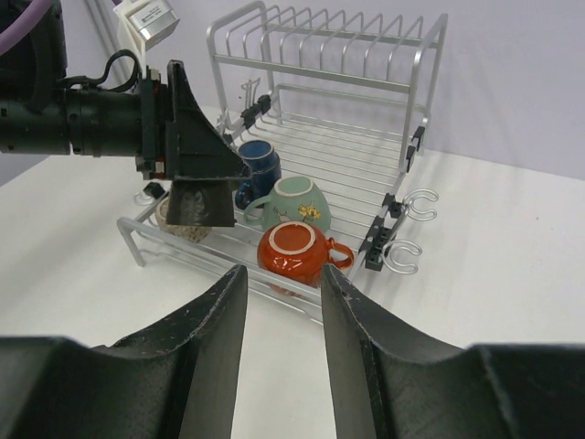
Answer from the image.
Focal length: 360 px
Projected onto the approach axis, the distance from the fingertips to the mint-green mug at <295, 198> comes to 22.3 cm.
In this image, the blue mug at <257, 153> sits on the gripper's left.
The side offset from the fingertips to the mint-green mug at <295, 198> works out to 0.8 cm to the right.
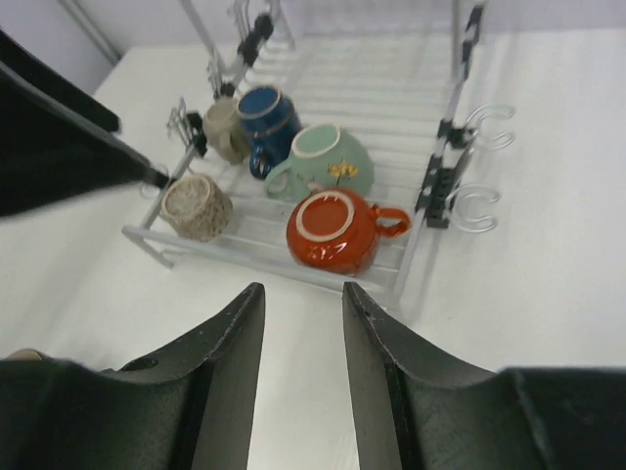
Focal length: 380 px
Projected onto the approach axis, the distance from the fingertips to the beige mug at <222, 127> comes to 29.8 cm.
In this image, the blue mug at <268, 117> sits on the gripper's left.
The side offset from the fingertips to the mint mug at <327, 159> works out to 1.8 cm to the right.
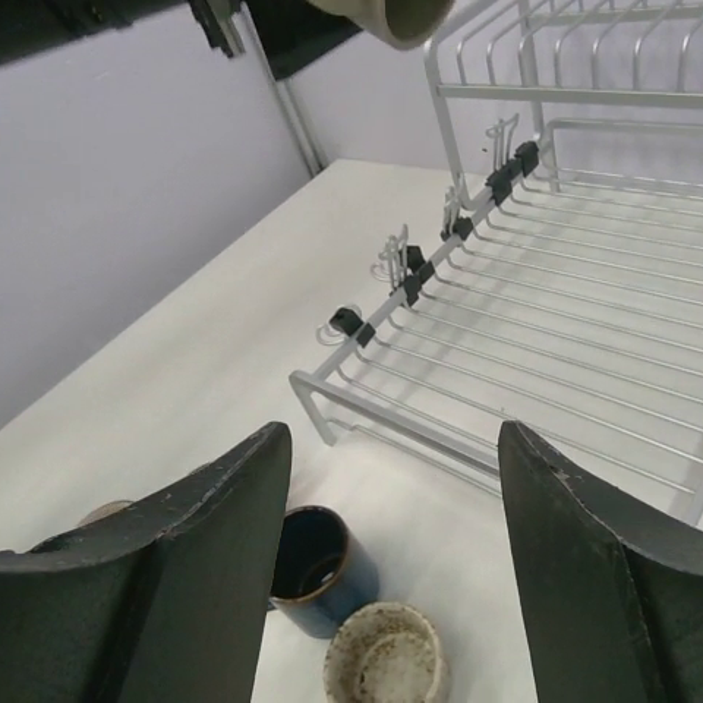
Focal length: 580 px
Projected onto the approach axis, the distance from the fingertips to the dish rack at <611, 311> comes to 29.3 cm.
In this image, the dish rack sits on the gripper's right.
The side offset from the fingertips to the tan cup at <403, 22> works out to 0.2 cm to the right.
